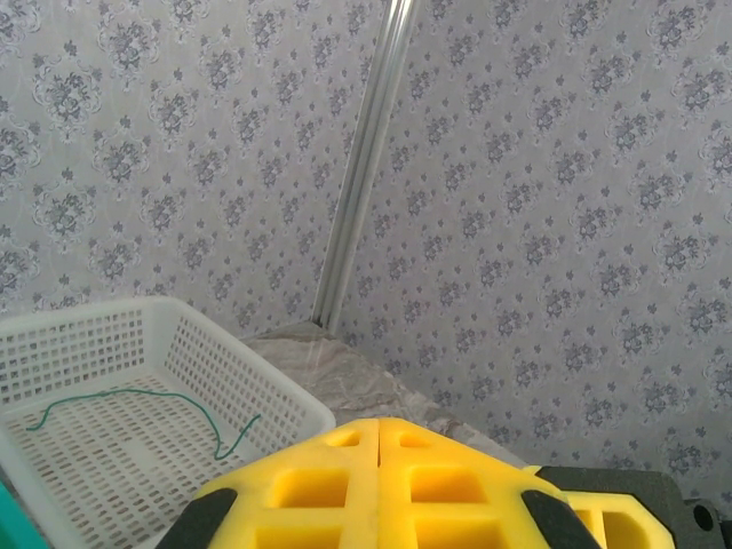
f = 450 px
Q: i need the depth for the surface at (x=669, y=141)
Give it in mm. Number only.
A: 577
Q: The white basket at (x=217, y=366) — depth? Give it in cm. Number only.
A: 57.9
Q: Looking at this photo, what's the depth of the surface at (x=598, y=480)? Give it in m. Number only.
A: 0.120
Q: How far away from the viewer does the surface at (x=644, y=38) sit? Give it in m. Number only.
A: 0.579
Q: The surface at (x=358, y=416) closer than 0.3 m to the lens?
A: No
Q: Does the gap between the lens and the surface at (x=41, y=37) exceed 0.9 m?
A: No
